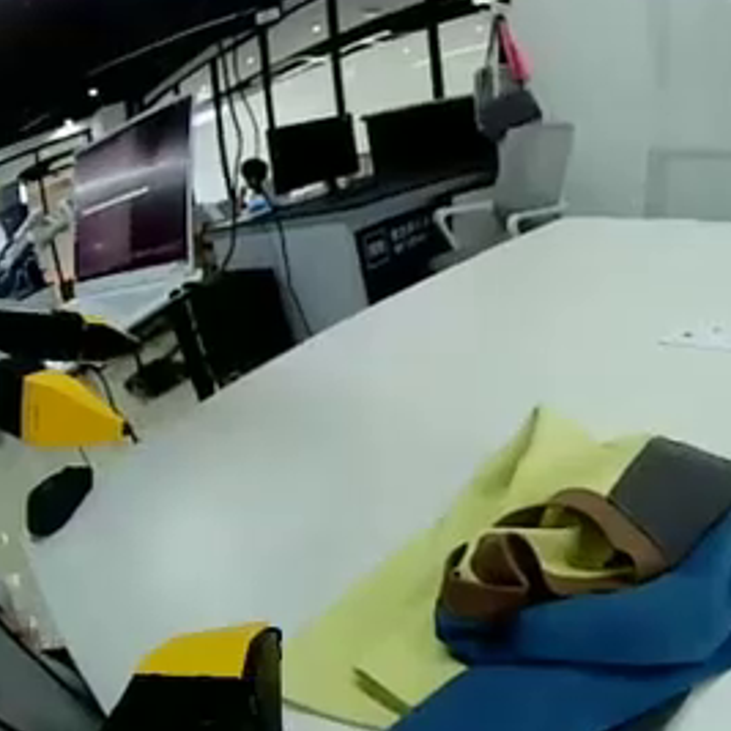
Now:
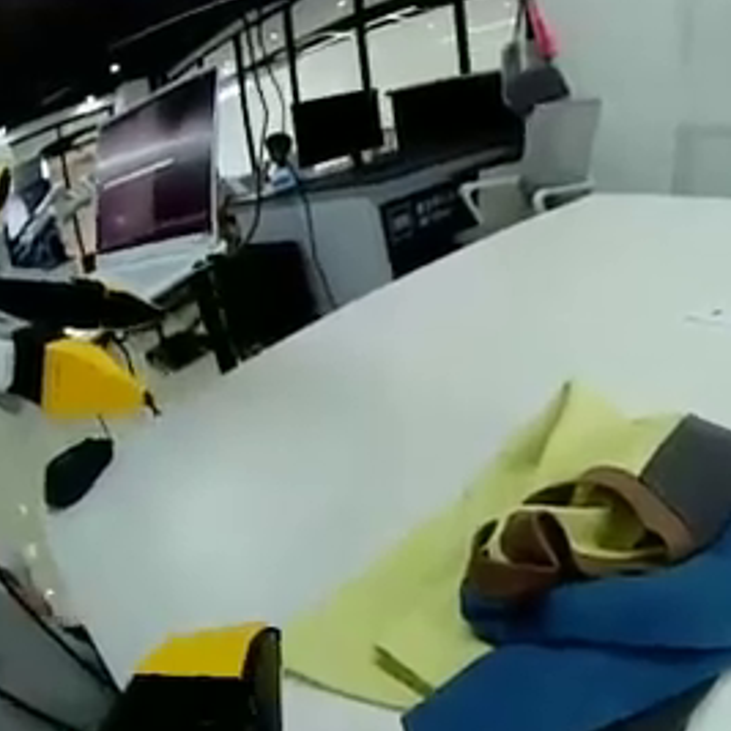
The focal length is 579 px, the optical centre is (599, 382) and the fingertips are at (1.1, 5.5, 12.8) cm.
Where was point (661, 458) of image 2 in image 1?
[628, 479]
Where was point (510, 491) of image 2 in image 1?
[482, 515]
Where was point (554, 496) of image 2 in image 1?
[524, 519]
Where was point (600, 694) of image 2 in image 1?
[574, 710]
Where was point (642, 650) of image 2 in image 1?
[614, 667]
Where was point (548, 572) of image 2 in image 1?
[518, 593]
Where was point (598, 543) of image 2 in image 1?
[568, 563]
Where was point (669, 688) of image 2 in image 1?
[642, 703]
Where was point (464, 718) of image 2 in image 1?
out of view
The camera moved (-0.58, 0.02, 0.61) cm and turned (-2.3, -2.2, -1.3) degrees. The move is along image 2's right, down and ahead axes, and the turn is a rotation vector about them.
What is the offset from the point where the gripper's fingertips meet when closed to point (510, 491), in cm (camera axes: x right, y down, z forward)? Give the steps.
In image 1: (482, 515)
Lens distortion: small
Corrected for the turn = (482, 515) rotated by (2.3, 2.2, 1.3) degrees = (503, 488)
Disparity in x = 503 - 510 = -7 px, too small to triangulate
Estimated depth: about 35.5 cm
Right of the camera: about -5.6 cm
Down from the camera: about 6.9 cm
From the fingertips = (right, down, depth) - fingertips = (-5.6, 6.9, 35.5) - (1.1, 5.5, 12.8) = (-6.7, 1.4, 22.7) cm
Between the fingers? no
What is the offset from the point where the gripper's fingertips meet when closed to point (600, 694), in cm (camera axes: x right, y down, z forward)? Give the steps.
In image 1: (574, 710)
Lens distortion: too large to triangulate
Estimated depth: about 21.4 cm
Right of the camera: about 0.1 cm
Down from the camera: about 12.9 cm
From the fingertips = (right, down, depth) - fingertips = (0.1, 12.9, 21.4) - (1.1, 5.5, 12.8) = (-1.0, 7.4, 8.6) cm
Between the fingers? no
